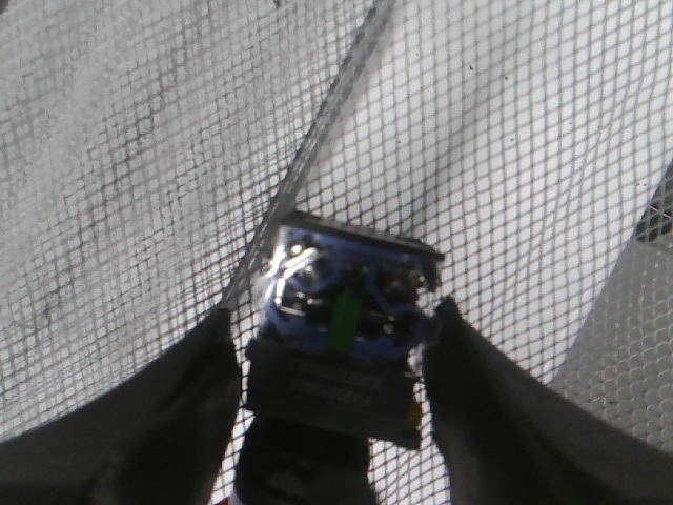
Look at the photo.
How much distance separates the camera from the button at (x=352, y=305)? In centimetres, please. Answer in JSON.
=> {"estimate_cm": 10.2}
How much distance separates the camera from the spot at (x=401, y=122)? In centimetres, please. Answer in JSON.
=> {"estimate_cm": 21.5}
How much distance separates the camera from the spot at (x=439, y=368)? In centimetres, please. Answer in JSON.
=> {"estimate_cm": 10.8}
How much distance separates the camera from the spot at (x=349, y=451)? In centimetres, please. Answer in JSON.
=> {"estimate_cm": 10.8}
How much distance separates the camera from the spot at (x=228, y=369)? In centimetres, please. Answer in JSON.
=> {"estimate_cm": 10.9}
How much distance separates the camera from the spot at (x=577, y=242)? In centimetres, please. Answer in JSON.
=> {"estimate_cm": 21.4}
